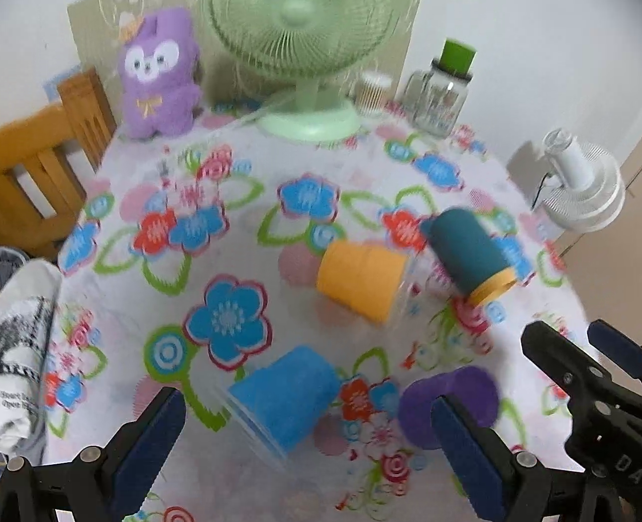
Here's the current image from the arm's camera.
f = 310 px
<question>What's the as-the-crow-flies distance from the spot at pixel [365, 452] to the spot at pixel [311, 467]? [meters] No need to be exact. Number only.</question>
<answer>0.05</answer>
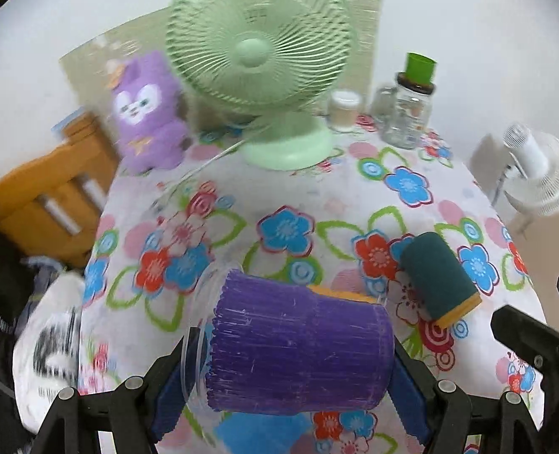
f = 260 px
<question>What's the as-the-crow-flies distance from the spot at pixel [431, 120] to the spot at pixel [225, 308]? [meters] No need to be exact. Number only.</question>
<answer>0.71</answer>
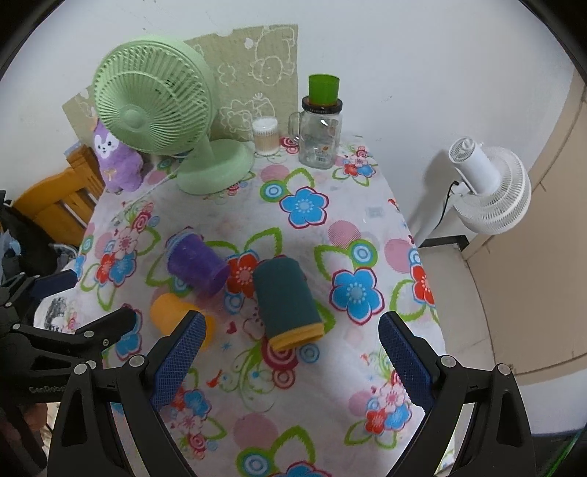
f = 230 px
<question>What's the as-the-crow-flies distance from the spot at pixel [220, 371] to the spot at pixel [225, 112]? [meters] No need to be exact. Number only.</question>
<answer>0.51</answer>
